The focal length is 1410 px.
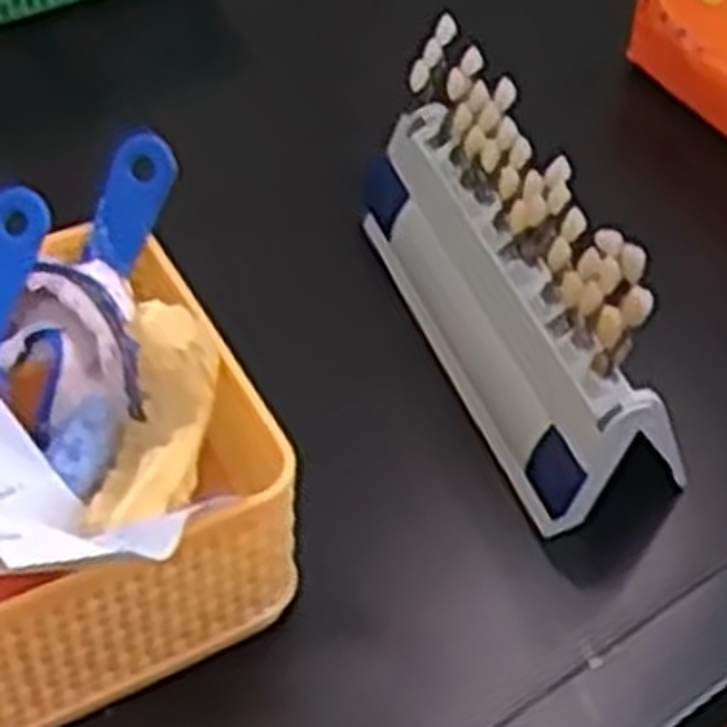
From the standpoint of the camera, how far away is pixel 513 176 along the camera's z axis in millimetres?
491

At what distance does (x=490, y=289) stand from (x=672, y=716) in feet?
0.538

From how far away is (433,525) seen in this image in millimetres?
498

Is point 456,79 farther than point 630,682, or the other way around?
point 456,79

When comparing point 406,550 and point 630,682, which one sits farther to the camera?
point 406,550

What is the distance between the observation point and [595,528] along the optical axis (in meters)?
0.474

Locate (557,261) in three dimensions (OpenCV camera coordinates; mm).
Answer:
(65, -34, 465)

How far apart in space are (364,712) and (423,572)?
2.46 inches

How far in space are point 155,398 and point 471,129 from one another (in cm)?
15.5

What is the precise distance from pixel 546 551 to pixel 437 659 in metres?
0.056

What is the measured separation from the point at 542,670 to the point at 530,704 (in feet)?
0.051

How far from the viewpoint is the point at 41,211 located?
0.467 meters

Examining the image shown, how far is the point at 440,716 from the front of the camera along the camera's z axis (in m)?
0.429

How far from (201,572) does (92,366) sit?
0.090 metres

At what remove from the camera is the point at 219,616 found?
43.0 cm

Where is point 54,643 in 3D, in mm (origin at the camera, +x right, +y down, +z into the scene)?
(-82, 74, 396)

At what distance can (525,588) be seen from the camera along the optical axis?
1.542ft

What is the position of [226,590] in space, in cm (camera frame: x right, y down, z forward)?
(-3.9, 6.5, 42.3)

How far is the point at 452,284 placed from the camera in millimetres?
529

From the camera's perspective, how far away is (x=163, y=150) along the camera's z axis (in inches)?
18.55
